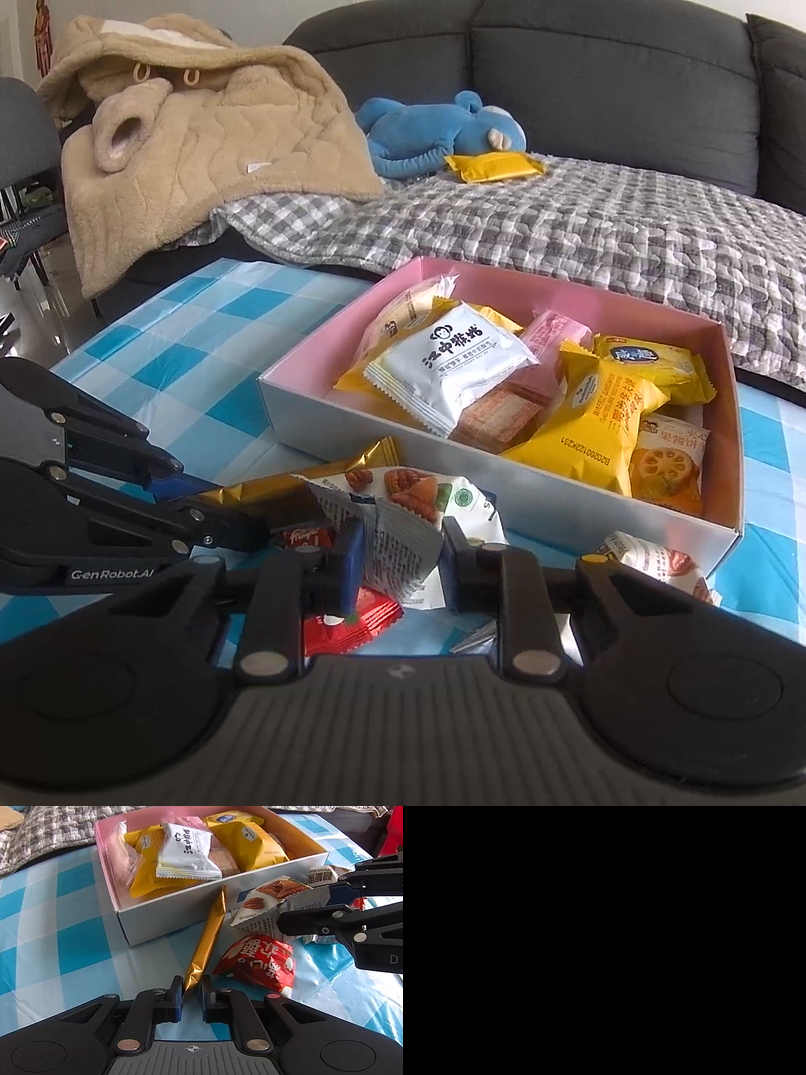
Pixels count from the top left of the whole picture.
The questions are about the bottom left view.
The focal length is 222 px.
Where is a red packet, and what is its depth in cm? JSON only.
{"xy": [255, 959], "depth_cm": 15.1}
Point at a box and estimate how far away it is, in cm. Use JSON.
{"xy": [163, 914], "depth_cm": 18.2}
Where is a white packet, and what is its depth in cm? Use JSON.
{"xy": [186, 855], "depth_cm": 20.2}
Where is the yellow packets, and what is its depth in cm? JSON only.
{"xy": [253, 847], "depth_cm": 22.6}
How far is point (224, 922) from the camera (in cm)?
20.7
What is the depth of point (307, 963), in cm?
18.2
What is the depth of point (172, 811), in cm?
30.2
